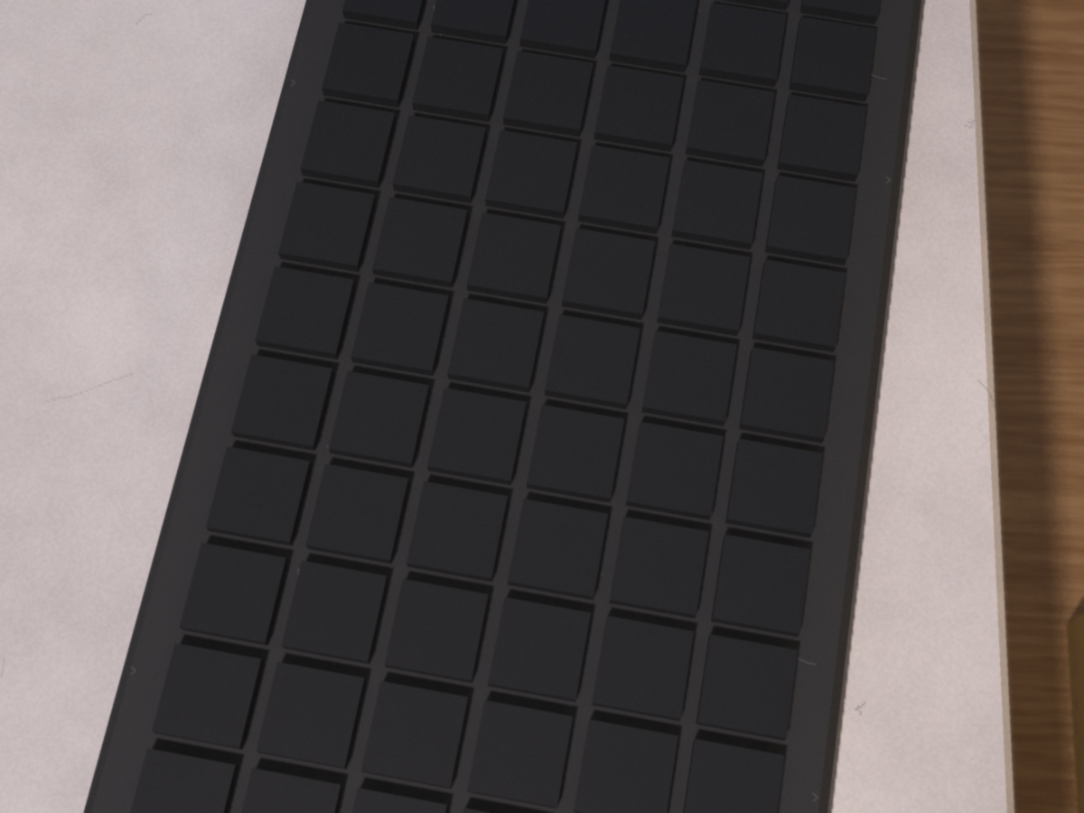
Q: Would you say the spot at pixel (482, 51) lies more than 10cm from where the camera is?
A: yes
Q: Could you check which is nearer to the camera, the spot at pixel (1075, 348) or the spot at pixel (483, 107)? Reply in plain English.
A: The spot at pixel (483, 107) is closer.
Q: How far apart are the spot at pixel (482, 51) and the spot at pixel (275, 624) in real space, point to point? Reply in plain English.
A: They're about 12.5cm apart.
Q: distance from camera to the spot at pixel (364, 570)? Reply in plain English.
A: The camera is 28.4cm from the spot at pixel (364, 570).
Q: Is the spot at pixel (275, 624) less than 42cm from the camera?
A: yes
